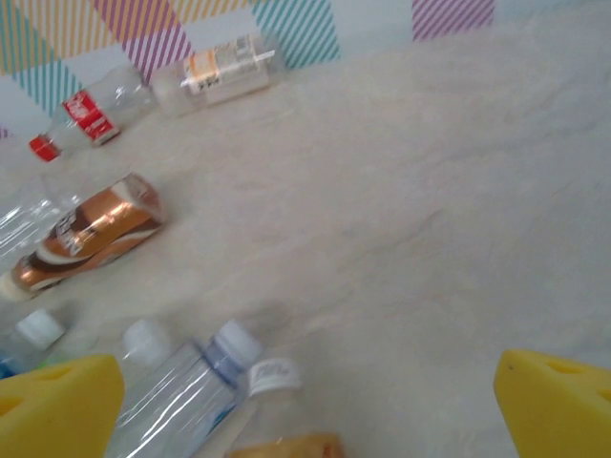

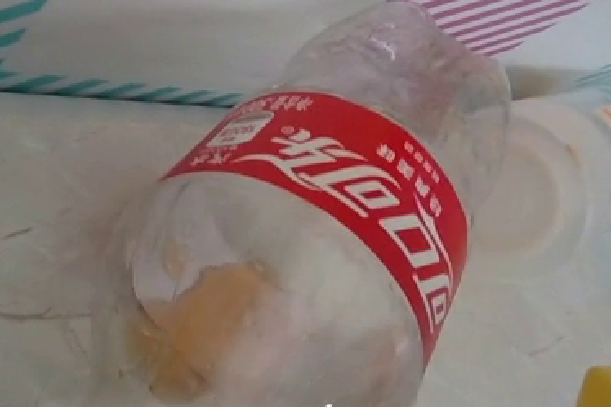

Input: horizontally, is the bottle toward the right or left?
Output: Right.
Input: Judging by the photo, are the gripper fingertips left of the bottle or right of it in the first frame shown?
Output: Right.
